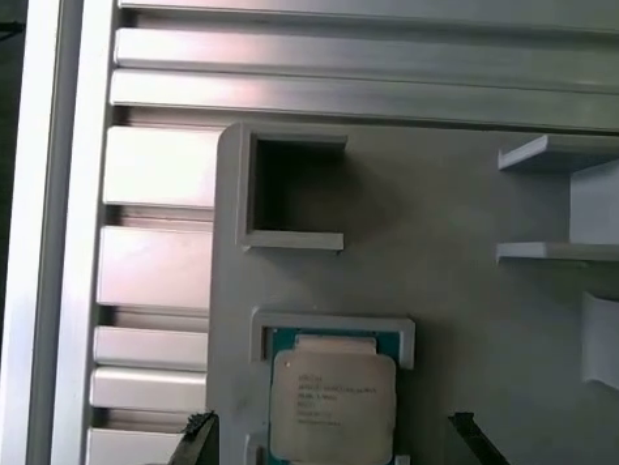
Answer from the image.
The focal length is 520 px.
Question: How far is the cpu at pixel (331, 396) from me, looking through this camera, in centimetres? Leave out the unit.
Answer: 18.0

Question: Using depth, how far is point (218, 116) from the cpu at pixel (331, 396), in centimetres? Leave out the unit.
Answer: 11.5

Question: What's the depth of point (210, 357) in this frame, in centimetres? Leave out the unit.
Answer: 19.5

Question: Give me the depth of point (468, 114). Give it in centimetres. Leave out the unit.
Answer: 20.4

